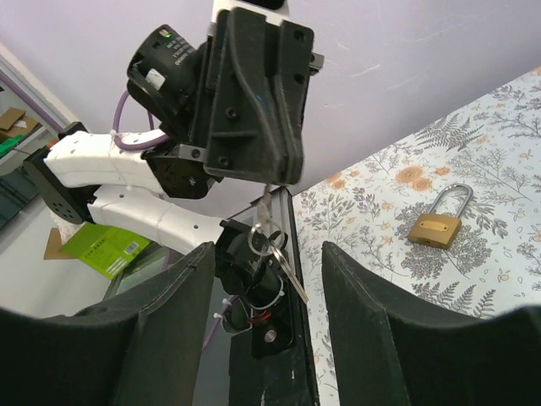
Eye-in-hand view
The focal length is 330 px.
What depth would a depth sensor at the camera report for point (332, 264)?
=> 11.9 cm.
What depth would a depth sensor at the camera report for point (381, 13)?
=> 58.5 cm.
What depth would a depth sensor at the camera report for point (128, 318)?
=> 6.4 cm.
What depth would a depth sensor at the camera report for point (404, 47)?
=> 61.8 cm.
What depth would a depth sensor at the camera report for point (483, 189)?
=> 46.5 cm.
